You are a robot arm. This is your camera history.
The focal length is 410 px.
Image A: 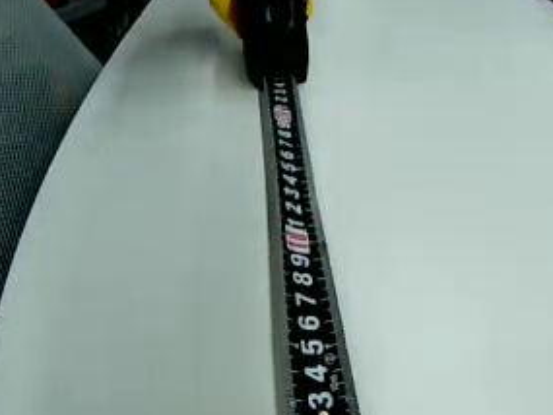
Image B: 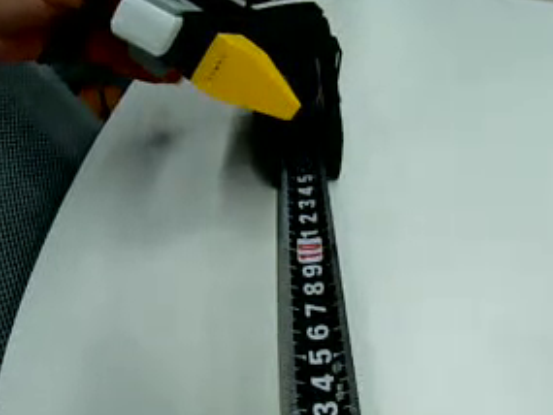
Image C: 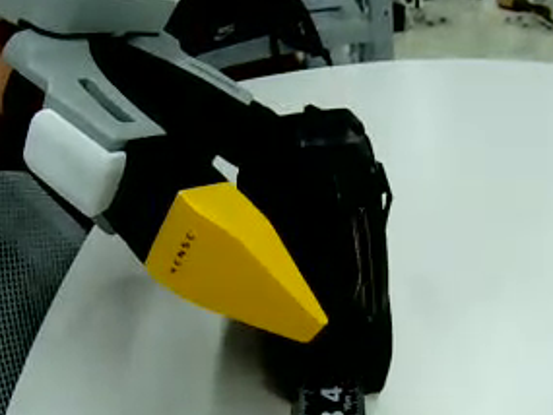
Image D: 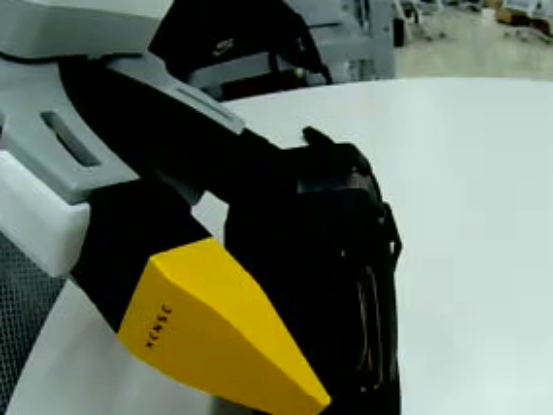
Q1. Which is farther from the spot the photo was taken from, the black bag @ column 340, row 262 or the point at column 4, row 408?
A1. point at column 4, row 408

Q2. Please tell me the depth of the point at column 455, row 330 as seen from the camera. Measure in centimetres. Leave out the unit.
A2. 15.9

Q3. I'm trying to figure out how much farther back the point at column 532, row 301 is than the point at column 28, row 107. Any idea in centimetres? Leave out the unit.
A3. 6.1

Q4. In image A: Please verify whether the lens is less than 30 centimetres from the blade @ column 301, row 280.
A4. Yep

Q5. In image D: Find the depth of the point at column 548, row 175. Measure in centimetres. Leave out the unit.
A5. 24.4

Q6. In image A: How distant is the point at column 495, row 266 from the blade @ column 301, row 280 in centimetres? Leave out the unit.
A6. 8.6

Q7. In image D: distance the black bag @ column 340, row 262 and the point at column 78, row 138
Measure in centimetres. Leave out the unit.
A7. 7.9

